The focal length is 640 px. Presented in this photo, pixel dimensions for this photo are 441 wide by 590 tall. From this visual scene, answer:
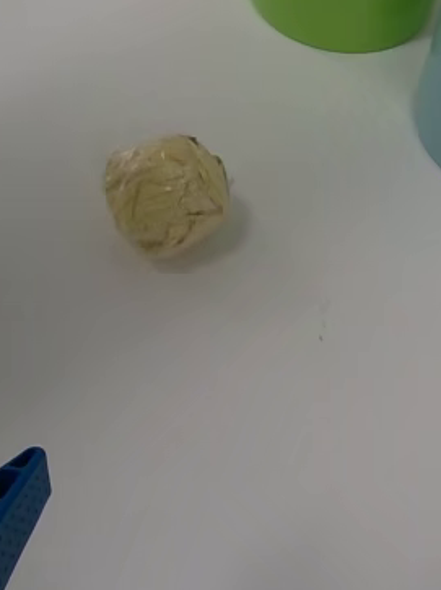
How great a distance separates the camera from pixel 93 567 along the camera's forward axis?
30.6 centimetres

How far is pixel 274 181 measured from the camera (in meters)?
0.405

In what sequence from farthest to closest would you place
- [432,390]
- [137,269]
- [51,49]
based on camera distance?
[51,49] > [137,269] > [432,390]

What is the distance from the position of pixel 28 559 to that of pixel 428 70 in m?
0.359

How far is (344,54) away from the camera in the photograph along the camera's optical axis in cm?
45.8

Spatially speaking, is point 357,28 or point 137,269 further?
point 357,28

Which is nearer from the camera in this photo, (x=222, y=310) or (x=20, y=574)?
(x=20, y=574)

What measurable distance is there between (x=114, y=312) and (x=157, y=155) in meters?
0.090

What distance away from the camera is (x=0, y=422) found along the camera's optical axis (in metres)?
0.337

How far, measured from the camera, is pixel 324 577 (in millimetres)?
301

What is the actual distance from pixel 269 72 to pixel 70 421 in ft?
0.892

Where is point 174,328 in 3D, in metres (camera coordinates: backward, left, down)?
(-0.360, 0.025, 0.018)

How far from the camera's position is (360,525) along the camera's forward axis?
0.311 m

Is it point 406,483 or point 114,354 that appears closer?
point 406,483

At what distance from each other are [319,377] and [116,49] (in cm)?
27.7

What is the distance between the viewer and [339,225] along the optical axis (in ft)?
1.279

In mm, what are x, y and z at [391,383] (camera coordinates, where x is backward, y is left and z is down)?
(-344, -93, 48)

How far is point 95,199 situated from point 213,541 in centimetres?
21.1

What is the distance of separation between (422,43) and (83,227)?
0.935ft

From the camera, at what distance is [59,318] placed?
364 mm

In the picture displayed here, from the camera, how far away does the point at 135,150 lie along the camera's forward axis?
348 mm

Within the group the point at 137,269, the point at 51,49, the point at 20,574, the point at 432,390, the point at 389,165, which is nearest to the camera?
the point at 20,574

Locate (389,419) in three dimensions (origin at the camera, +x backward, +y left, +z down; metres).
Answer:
(-0.335, -0.090, 0.066)
